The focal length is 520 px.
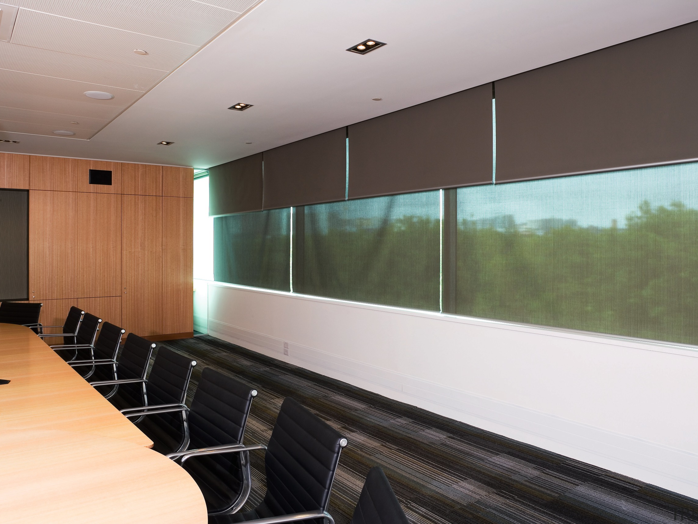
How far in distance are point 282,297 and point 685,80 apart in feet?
17.0

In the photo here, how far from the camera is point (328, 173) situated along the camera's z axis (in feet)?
20.5

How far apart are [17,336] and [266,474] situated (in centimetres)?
360

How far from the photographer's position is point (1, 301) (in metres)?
7.36

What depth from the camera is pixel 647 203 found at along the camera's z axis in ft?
11.5

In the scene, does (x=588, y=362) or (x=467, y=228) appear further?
(x=467, y=228)

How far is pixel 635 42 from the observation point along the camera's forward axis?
345cm

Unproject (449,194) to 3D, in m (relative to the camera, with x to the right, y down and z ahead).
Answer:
(0.94, -0.63, 4.83)

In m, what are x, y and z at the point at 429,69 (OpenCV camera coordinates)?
(0.62, -1.48, 4.00)

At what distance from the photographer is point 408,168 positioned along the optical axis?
5.13 metres

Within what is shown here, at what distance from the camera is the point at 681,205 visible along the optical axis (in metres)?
3.36

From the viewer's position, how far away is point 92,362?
385cm

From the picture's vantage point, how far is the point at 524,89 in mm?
4116

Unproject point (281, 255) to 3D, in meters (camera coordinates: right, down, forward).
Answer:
(-0.96, -0.10, 7.36)

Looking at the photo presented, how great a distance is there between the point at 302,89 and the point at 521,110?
1.84m

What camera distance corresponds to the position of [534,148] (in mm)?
4043

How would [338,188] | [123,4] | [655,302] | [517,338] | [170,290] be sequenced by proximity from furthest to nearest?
[170,290] > [338,188] > [517,338] > [655,302] > [123,4]

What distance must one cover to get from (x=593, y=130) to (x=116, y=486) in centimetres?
360

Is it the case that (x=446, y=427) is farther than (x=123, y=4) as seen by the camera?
Yes

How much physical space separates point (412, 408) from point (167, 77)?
3.66m

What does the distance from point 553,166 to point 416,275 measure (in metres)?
1.75

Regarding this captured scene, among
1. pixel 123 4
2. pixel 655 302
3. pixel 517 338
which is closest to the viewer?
pixel 123 4

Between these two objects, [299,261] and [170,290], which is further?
[170,290]
